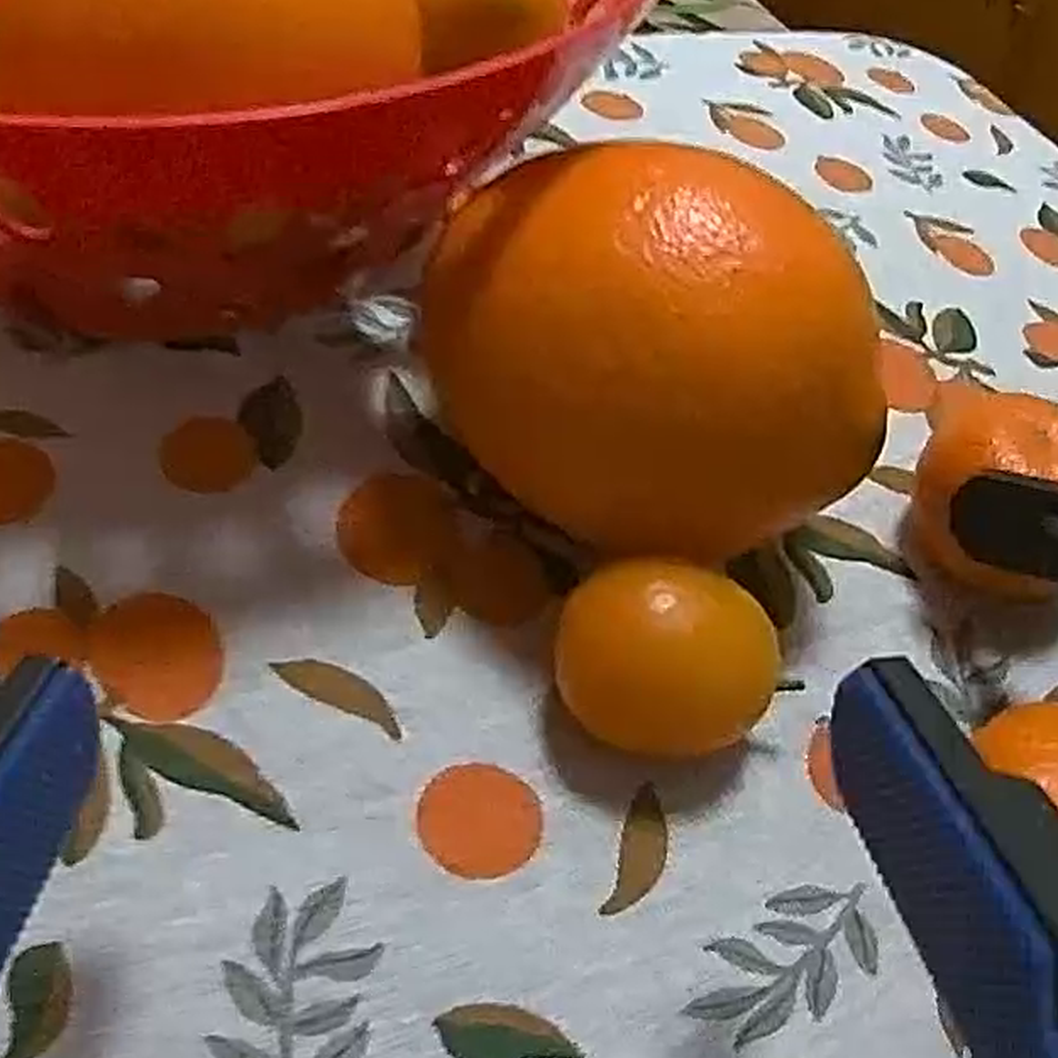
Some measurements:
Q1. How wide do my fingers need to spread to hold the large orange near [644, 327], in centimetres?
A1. Approximately 7.3 cm.

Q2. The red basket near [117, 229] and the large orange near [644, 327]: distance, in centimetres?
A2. ~8.6 cm

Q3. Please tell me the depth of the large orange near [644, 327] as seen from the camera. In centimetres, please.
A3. Maybe 15.6 cm.

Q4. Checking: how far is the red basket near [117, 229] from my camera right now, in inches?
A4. Close to 6.4 in.

